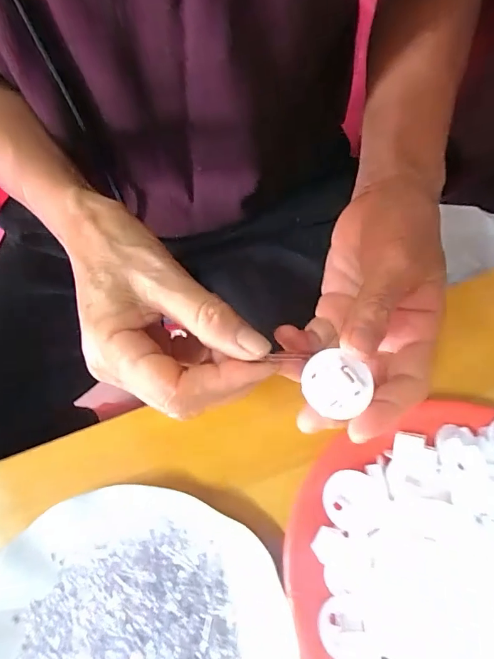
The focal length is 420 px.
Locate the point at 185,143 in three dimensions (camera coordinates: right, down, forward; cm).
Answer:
(-4.5, -12.7, 29.2)

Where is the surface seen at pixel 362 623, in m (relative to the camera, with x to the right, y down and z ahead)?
(0.064, 0.168, 0.240)

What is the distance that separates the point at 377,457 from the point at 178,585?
0.141m

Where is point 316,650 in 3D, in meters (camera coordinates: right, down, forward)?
(0.037, 0.176, 0.227)

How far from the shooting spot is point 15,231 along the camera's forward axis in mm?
403

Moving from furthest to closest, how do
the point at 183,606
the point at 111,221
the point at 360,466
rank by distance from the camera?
1. the point at 360,466
2. the point at 183,606
3. the point at 111,221

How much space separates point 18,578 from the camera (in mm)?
231

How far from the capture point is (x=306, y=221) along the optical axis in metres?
0.394

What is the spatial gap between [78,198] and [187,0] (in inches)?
4.21

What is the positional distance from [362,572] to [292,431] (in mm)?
91

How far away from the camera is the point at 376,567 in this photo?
250mm

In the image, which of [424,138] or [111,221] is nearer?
[111,221]

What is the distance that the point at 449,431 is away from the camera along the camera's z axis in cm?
26.1

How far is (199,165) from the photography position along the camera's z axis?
0.313 meters

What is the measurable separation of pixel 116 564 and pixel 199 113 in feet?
0.933

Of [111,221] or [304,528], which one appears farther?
[304,528]

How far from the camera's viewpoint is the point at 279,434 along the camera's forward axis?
11.44 inches

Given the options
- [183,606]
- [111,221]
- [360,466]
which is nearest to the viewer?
[111,221]

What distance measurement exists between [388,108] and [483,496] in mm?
244

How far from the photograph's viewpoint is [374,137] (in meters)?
0.290

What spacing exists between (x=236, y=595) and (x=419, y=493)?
0.406 ft

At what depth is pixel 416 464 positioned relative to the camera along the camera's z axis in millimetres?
259

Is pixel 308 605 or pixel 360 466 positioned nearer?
pixel 308 605
